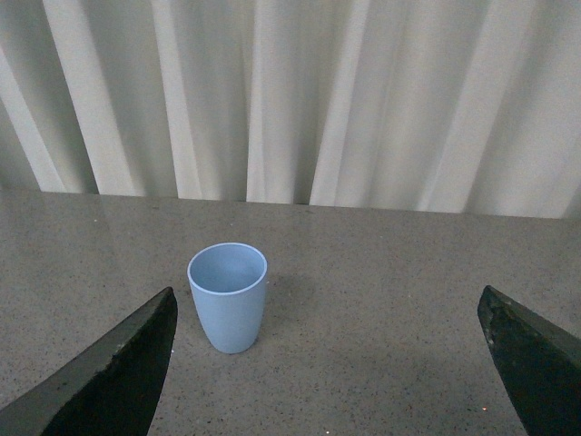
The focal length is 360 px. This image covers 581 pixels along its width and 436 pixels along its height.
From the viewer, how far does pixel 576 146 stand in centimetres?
58.5

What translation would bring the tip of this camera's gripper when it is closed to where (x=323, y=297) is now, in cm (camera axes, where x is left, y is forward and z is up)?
(-3.5, 37.4, -7.6)

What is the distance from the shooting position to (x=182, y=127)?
0.600 metres

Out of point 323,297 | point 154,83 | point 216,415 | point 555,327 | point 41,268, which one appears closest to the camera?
point 555,327

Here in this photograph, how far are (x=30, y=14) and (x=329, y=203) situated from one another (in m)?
0.559

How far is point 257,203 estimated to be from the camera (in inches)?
26.98

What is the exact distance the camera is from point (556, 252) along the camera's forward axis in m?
0.573

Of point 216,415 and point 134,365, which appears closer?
point 134,365

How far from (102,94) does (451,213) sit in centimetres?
63.7

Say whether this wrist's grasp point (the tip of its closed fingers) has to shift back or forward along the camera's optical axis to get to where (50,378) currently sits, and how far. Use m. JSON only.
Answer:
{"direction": "back", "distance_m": 0.036}

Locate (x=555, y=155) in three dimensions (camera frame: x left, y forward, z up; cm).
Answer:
(-44.1, 59.7, 11.2)

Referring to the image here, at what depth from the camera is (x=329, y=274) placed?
0.516 meters

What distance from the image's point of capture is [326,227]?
24.49 inches

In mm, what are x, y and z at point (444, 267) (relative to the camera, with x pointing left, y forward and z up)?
(-228, 534, -65)

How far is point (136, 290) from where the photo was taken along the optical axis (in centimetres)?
47.7

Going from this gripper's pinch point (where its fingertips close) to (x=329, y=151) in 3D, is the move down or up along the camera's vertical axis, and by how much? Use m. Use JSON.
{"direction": "up", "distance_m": 0.142}

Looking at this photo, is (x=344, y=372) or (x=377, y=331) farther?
(x=377, y=331)

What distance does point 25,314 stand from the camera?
0.436 m

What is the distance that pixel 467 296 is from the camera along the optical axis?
0.482 metres

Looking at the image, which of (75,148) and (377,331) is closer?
(377,331)

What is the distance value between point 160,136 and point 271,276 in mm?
342

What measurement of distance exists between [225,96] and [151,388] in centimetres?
58.5

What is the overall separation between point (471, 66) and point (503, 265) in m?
0.298

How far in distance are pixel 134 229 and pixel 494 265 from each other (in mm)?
572

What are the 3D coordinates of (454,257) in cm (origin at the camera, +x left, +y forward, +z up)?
(-25.3, 55.6, -5.3)

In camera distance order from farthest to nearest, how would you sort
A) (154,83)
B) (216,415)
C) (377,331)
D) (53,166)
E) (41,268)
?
(53,166)
(154,83)
(41,268)
(377,331)
(216,415)

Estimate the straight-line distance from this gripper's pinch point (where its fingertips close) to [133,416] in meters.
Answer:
0.053
